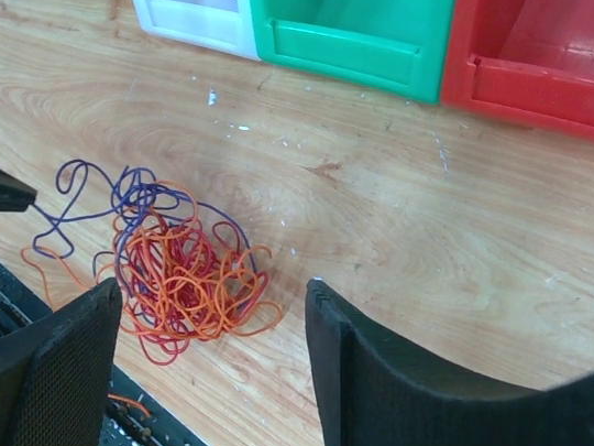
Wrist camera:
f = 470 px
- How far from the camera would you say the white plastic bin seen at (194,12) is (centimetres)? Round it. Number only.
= 33
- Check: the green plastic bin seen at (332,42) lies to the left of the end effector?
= No
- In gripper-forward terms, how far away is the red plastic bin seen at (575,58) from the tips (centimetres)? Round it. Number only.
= 14
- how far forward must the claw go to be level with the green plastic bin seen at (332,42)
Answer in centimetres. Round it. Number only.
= 17
